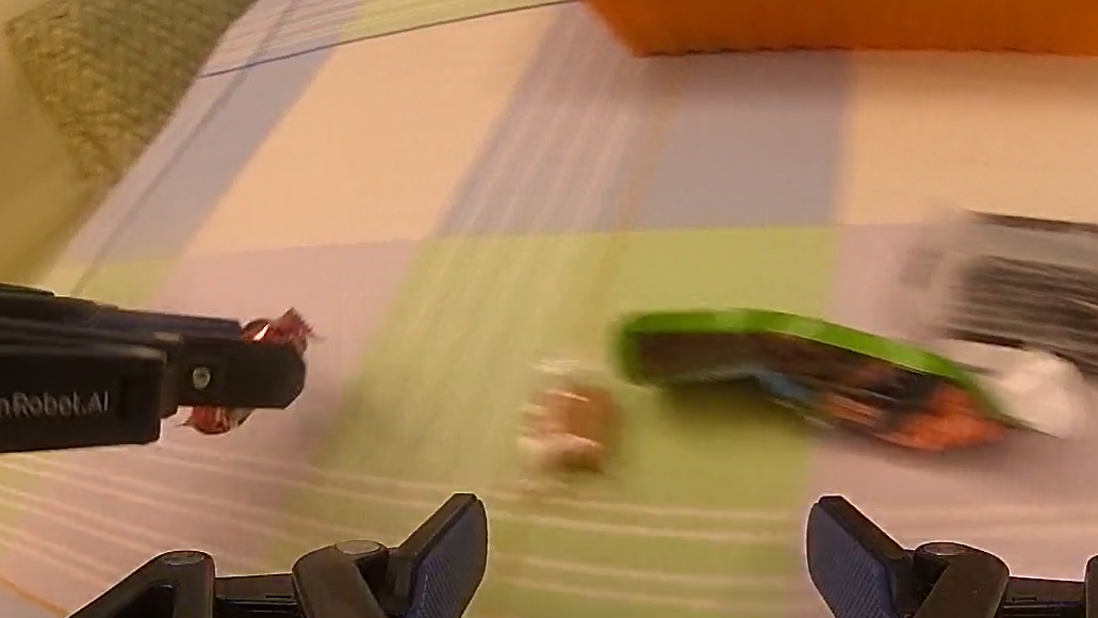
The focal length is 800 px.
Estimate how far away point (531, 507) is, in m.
0.206
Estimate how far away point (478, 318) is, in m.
0.256
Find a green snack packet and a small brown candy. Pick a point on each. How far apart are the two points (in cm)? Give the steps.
Green snack packet: at (806, 373), depth ≈ 18.3 cm
Small brown candy: at (569, 420), depth ≈ 20.8 cm
Offset across the image ≈ 5.9 cm
Depth offset = 20.8 − 18.3 = 2.5 cm
Total distance = √(offset across the image² + depth offset²) = √(5.9² + 2.5²) = 6.4 cm
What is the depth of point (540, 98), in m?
0.334
